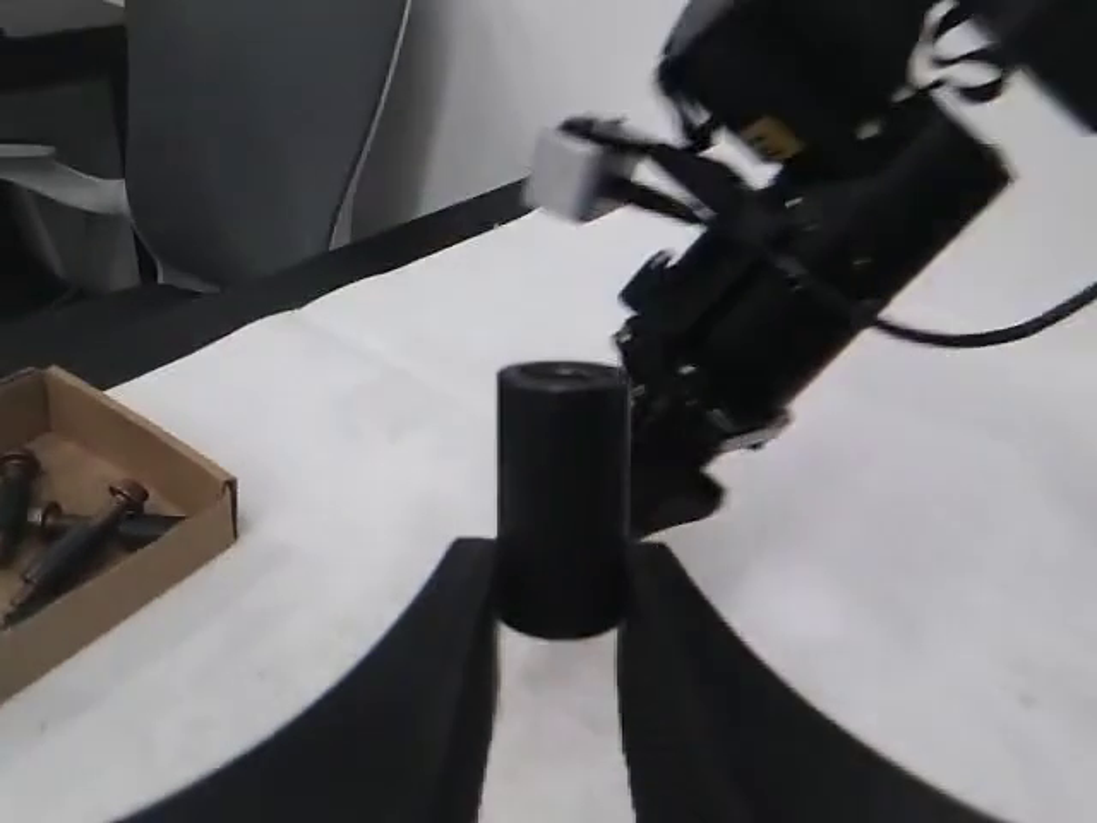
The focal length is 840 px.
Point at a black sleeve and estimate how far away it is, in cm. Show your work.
Pixel: (563, 480)
Edges: (563, 362), (563, 638)
Size in pixels = 638 - 362 = 276 px
Physical size ≈ 3.9 cm
Distance = focal length × physical size / size in pixels = 840 × 3.9 / 276 = 11.9 cm
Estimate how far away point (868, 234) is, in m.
0.251
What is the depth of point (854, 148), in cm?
24.8
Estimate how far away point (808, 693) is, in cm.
39.5
